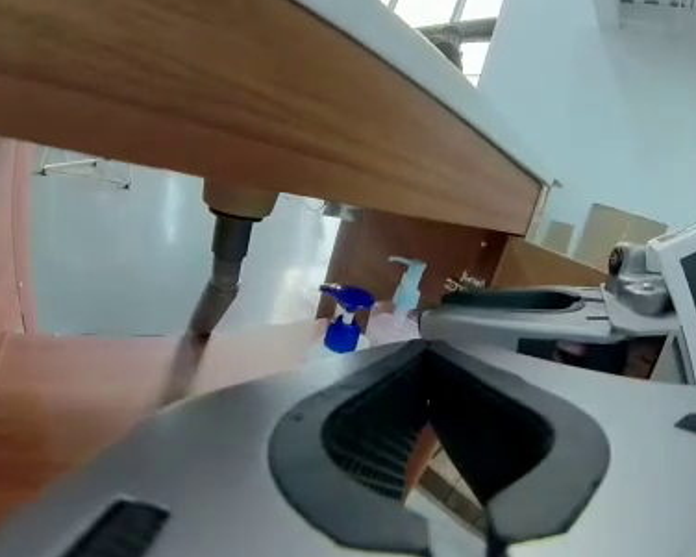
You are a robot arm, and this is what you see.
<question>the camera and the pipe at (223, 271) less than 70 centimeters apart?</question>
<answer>Yep</answer>
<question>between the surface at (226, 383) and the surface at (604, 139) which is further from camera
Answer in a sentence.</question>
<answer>For the surface at (226, 383) versus the surface at (604, 139), the deeper object is the surface at (604, 139).</answer>
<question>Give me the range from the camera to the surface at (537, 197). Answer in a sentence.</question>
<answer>The surface at (537, 197) appears at a camera distance of 28.5 centimeters.</answer>
